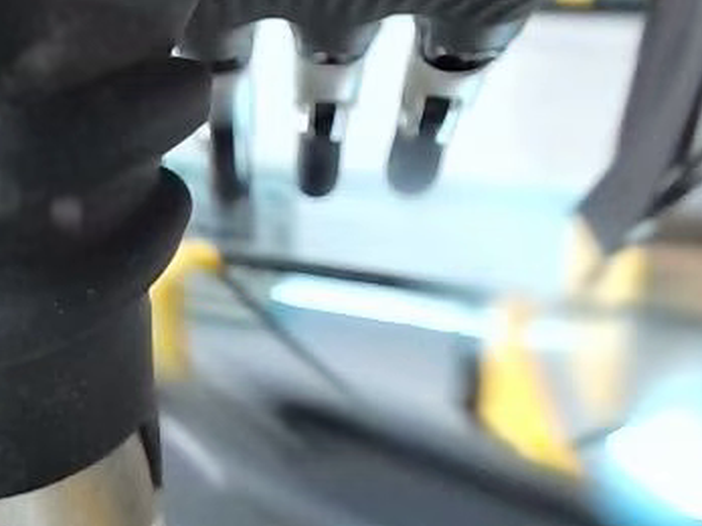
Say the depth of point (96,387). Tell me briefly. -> Point (96,387) has a depth from the camera of 7.7 cm.
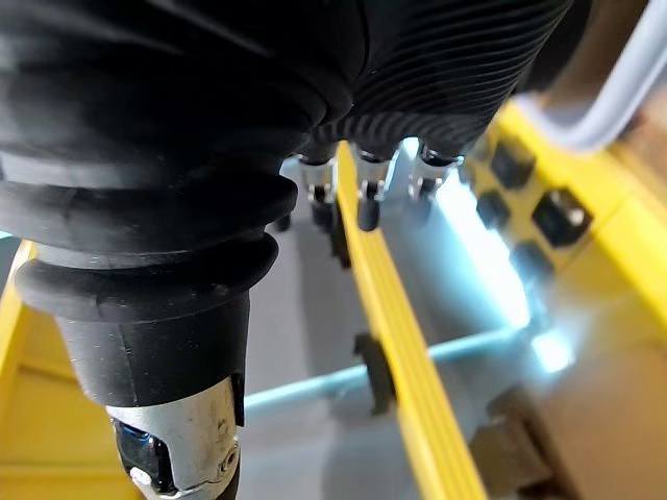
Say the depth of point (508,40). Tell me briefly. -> Point (508,40) has a depth from the camera of 6.4 cm.
